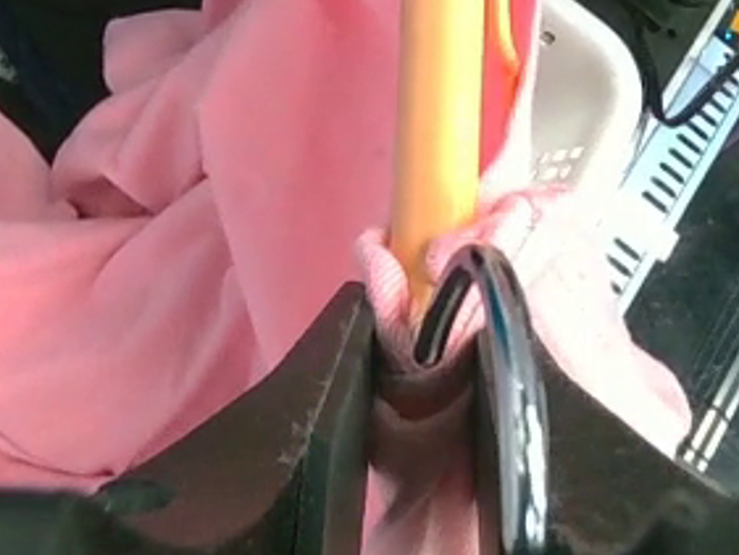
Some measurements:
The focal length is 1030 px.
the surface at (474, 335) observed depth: 12.3 centimetres
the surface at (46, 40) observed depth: 45.6 centimetres
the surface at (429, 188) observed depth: 13.1 centimetres
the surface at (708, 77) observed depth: 59.3 centimetres
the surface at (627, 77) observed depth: 46.1 centimetres
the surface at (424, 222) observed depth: 13.1 centimetres
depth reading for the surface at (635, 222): 56.2 centimetres
